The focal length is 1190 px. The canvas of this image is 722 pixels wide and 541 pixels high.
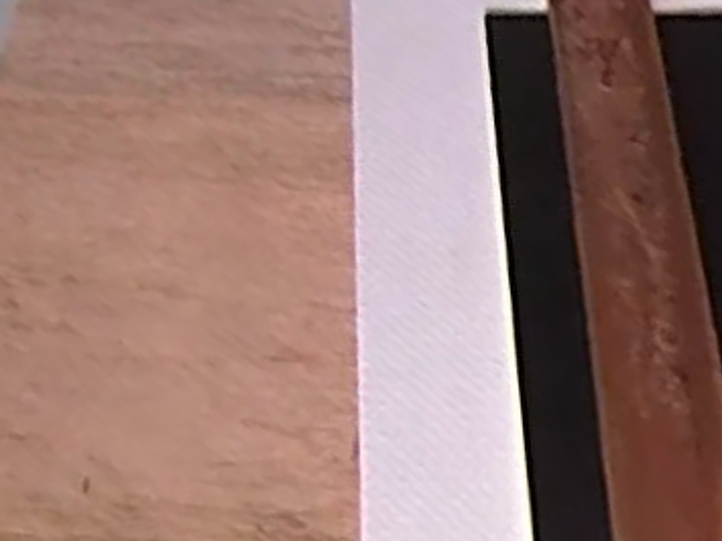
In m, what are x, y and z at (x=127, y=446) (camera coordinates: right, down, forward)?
(-0.045, 0.034, 0.228)

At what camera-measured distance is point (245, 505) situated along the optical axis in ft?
0.729

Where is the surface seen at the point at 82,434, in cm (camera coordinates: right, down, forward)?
(-5.5, 3.2, 22.9)

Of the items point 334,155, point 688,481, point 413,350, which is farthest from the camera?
point 334,155

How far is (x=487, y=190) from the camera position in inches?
10.54

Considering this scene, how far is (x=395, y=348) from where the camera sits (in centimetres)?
24.3

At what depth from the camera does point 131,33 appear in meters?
0.297

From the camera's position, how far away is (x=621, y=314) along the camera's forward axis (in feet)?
0.796

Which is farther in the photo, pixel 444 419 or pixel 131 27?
pixel 131 27

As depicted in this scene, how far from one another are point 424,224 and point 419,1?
0.245 ft

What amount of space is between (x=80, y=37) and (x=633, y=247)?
14.4 centimetres

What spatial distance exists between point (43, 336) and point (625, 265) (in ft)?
0.398

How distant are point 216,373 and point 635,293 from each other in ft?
0.284

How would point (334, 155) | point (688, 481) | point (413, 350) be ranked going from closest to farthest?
point (688, 481), point (413, 350), point (334, 155)

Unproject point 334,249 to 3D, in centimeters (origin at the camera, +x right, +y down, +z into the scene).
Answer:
(-0.6, -0.5, 25.7)

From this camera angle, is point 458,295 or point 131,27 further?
point 131,27

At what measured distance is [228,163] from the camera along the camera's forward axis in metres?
0.272

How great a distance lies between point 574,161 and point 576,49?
0.121 feet

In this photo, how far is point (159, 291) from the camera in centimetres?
25.0

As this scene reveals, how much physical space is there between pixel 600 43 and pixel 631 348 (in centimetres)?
8.8

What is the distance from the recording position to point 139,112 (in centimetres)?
28.0

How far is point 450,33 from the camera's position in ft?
0.989

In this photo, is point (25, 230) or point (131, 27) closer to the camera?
point (25, 230)
